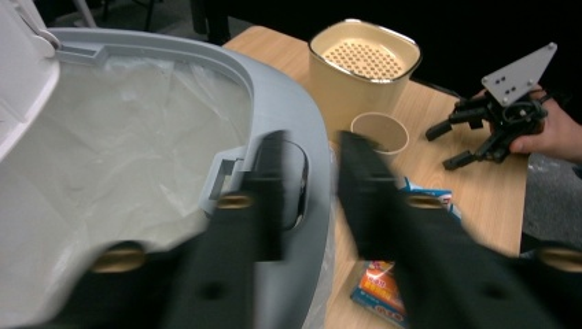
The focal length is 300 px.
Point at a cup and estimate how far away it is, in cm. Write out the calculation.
Location: (376, 126)
Opposite edges: (362, 114), (401, 150)
Apparent size = √((401 - 362)² + (150 - 114)²) = 53 px
Physical size ≈ 7.0 cm
Distance from the camera = focal length × physical size / apparent size = 300 × 7.0 / 53 = 39.6 cm
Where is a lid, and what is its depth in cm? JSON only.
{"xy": [29, 63], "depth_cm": 15.9}
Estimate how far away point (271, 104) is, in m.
0.14
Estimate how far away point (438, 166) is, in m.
0.46
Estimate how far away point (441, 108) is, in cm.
54.8
